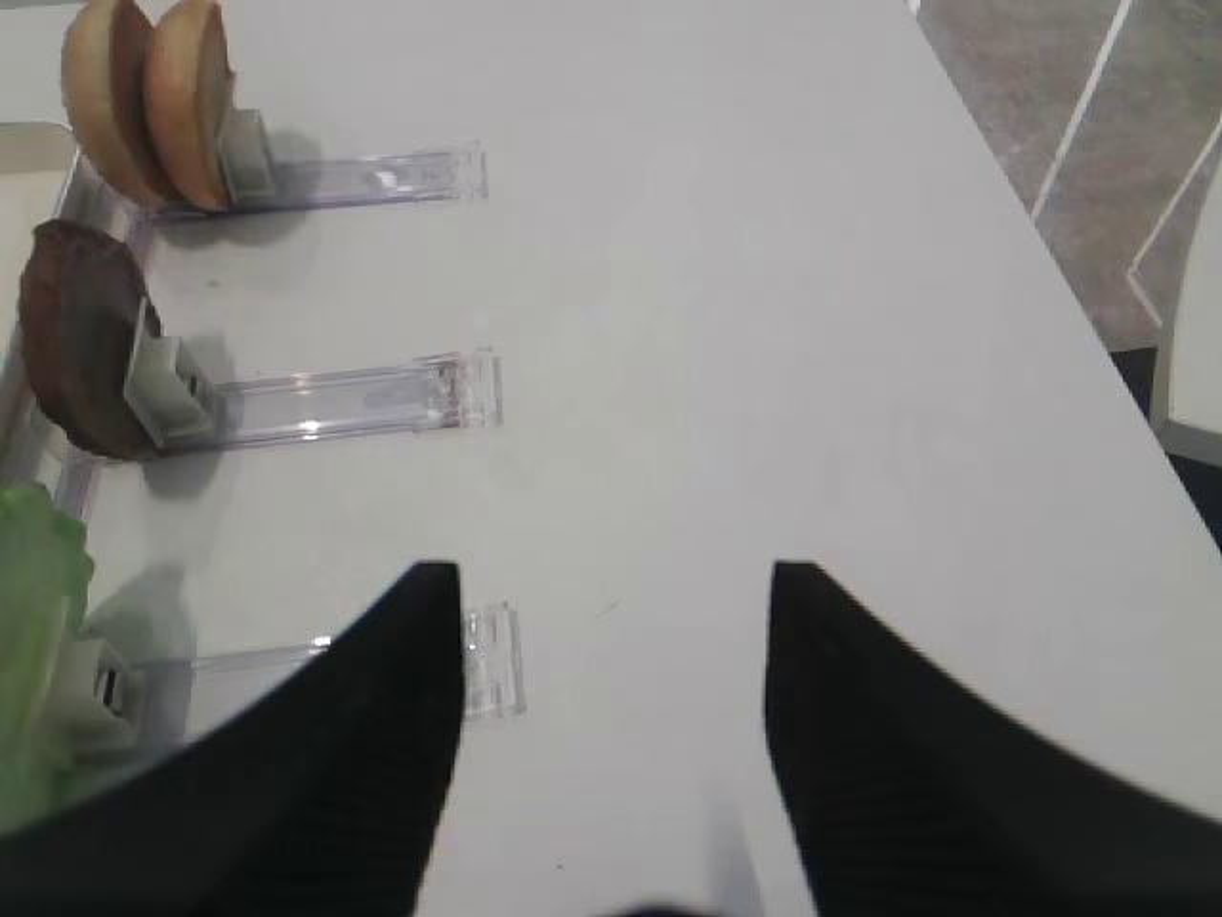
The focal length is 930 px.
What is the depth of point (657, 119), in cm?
53.2
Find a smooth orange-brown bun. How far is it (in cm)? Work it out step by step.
Pixel: (188, 77)
Opposite edges: (144, 105), (230, 105)
Size in pixels = 230 − 144 = 86 px
Real size ≈ 3.9 cm
Distance from the camera = focal length × real size / size in pixels = 930 × 3.9 / 86 = 42.2 cm
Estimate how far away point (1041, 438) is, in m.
0.399
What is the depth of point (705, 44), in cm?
58.2
